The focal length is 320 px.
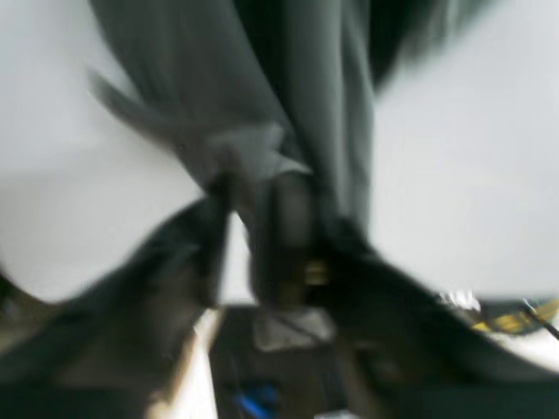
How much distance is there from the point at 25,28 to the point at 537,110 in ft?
1.111

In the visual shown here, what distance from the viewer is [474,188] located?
0.668 feet

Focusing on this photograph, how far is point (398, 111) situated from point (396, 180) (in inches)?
1.70

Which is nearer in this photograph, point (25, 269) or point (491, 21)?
point (491, 21)

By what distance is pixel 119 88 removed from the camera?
0.694ft

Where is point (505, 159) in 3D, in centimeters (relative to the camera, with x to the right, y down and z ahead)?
(13.5, -3.0, 19.6)

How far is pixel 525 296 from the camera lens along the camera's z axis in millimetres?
216

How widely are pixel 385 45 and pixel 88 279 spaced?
0.280 m

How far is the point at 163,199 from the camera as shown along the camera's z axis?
0.775ft

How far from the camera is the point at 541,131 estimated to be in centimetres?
18.9

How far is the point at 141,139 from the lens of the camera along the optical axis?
0.743ft

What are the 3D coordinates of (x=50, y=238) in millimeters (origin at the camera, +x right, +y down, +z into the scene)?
(-196, 25, 259)

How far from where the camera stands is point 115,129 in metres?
0.228

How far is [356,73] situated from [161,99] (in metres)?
0.113

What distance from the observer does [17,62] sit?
0.223 m

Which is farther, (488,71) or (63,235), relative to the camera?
(63,235)

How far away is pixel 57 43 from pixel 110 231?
143 mm

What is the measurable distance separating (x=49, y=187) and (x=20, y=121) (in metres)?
0.055

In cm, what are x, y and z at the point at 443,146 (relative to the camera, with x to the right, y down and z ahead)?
(10.0, -3.8, 20.0)

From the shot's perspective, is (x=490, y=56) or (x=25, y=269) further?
(x=25, y=269)

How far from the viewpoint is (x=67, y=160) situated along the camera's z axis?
9.44 inches
